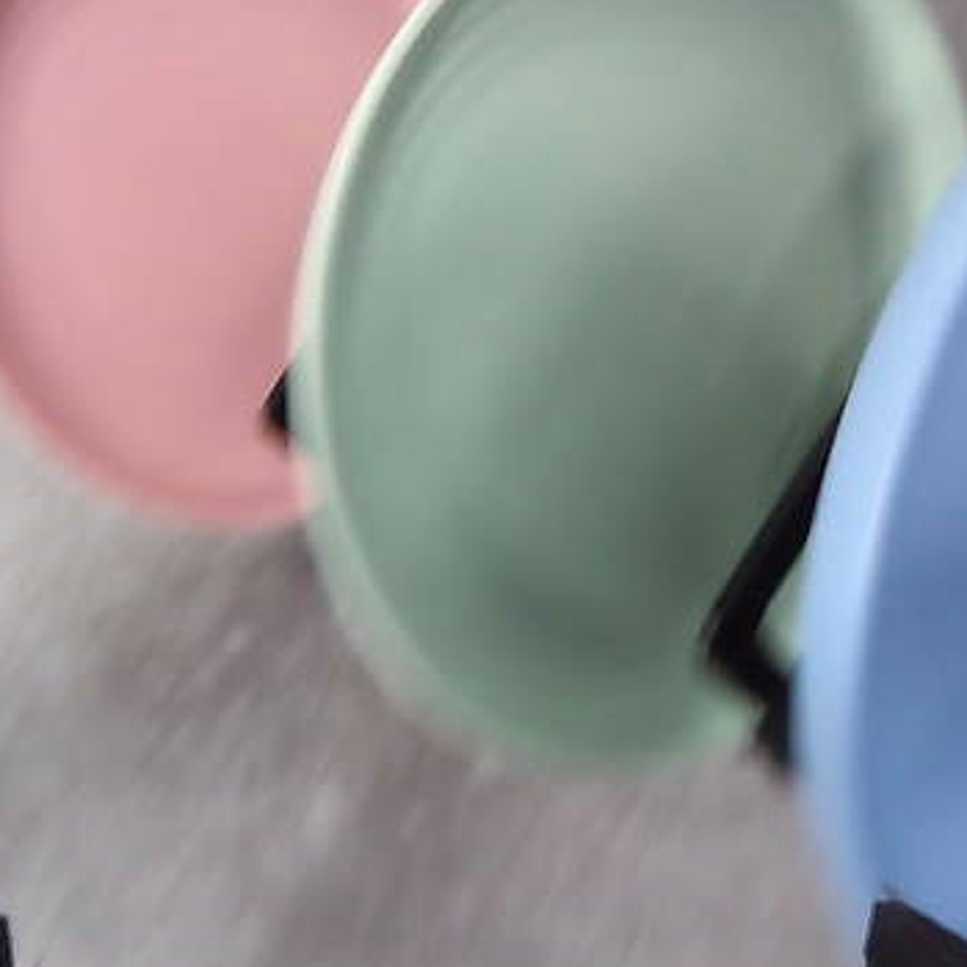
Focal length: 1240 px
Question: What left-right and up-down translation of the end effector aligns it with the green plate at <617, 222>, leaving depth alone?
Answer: 4.1 centimetres to the right, 5.9 centimetres up.

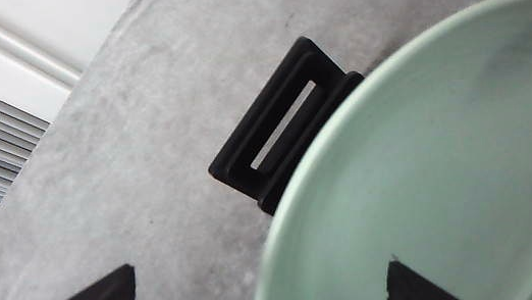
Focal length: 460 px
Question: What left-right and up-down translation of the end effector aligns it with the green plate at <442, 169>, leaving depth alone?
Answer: 6.6 centimetres to the right, 1.1 centimetres up.

